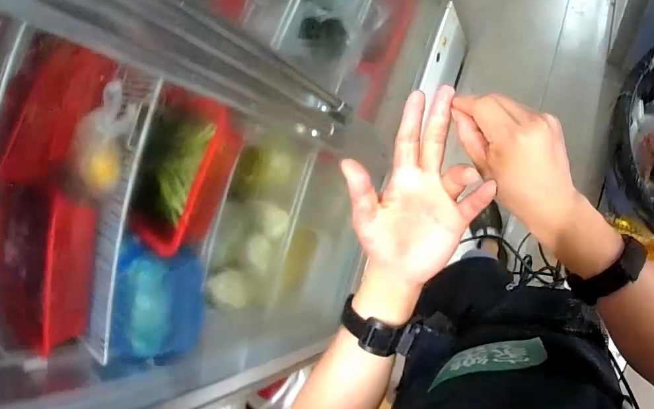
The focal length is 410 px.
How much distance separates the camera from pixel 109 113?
0.511 metres

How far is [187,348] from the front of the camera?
69.9 centimetres

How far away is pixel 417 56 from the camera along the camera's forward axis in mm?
1119

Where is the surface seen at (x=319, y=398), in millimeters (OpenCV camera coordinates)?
(-15, 188, 368)

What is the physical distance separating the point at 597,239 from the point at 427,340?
0.594 feet

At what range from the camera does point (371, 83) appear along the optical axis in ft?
3.367

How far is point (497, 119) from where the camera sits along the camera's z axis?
0.260 m

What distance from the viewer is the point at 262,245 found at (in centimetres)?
95.4

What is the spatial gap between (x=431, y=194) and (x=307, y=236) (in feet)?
2.337

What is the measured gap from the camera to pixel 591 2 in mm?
1273

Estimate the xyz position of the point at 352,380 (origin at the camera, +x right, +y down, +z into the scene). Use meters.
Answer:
(0.018, 0.165, 0.359)

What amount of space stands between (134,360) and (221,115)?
42.8 centimetres

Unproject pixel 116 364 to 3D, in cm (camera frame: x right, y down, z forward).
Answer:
(-36.8, 25.1, 57.7)

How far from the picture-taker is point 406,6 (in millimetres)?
1053

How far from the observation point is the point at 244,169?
857mm
